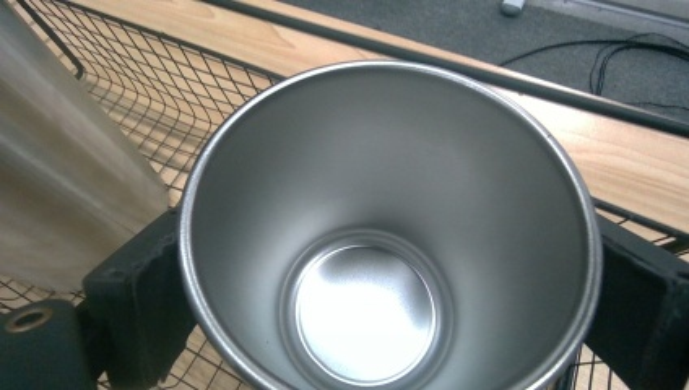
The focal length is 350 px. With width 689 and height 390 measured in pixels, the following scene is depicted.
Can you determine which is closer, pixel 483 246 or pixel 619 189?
pixel 483 246

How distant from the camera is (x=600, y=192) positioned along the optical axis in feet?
0.701

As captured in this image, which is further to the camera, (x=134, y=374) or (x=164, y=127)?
(x=164, y=127)

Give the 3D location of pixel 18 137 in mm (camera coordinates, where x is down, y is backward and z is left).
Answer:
(-20, -124, 115)

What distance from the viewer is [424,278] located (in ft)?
0.380

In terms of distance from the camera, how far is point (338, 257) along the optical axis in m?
0.123

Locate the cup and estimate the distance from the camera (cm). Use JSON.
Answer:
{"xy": [382, 226], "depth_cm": 11.8}

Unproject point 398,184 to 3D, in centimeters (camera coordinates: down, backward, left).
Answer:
(-0.3, -10.4, -1.6)

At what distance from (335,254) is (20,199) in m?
0.123

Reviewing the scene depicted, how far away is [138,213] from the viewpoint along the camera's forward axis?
0.608 feet

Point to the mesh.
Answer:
(161, 90)

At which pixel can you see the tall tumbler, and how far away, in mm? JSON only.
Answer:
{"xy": [64, 177], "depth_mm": 145}

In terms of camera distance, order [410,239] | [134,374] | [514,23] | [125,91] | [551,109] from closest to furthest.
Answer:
1. [134,374]
2. [410,239]
3. [551,109]
4. [125,91]
5. [514,23]

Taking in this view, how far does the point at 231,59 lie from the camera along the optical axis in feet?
0.555

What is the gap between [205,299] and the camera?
0.195ft

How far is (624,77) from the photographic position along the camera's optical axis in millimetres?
1124

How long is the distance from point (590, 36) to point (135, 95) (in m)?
1.466

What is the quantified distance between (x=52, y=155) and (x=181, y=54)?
0.177 metres

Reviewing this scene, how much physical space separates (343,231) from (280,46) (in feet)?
0.717

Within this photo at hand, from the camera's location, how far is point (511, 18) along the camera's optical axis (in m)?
1.274
